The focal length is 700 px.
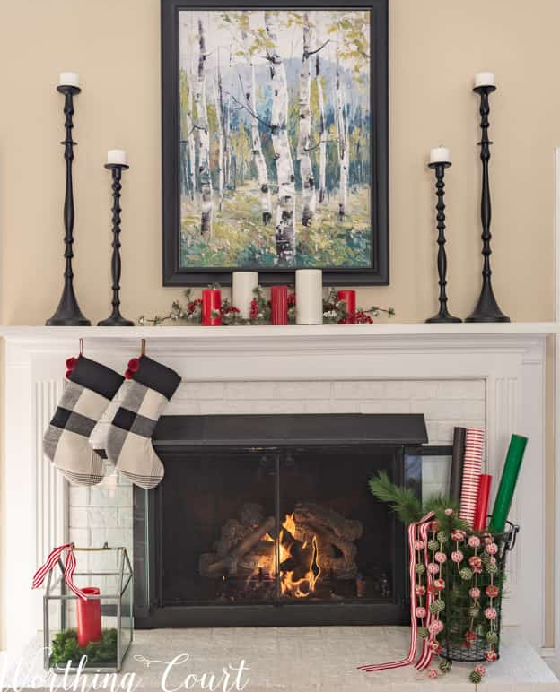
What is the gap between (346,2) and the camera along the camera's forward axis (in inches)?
98.9

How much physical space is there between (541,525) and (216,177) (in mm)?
1726

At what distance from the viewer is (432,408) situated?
2.48 metres

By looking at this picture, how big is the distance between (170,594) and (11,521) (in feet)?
2.10

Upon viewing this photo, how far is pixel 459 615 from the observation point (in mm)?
2167

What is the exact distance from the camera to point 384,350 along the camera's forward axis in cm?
244

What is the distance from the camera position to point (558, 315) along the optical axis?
102 inches

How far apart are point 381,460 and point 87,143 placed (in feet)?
5.10

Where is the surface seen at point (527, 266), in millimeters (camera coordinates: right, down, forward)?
(909, -292, 2585)

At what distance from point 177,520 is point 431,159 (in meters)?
1.55

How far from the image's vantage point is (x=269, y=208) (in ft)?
8.34

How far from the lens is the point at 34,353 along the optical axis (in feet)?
8.03

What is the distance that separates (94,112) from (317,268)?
0.99 m

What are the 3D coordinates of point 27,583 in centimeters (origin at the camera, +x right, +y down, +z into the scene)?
(-90, 85, 250)

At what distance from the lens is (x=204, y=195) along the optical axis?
2.54m

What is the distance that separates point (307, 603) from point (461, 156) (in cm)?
170

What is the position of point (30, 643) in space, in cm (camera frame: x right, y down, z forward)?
(-84, 100, 235)

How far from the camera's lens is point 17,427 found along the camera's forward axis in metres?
2.55
